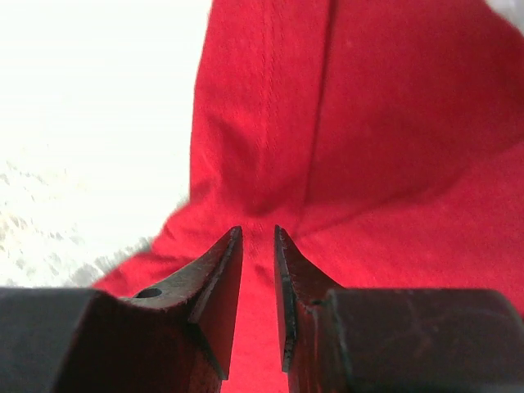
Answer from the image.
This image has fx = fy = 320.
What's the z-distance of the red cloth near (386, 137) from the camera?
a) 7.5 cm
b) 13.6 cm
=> b) 13.6 cm
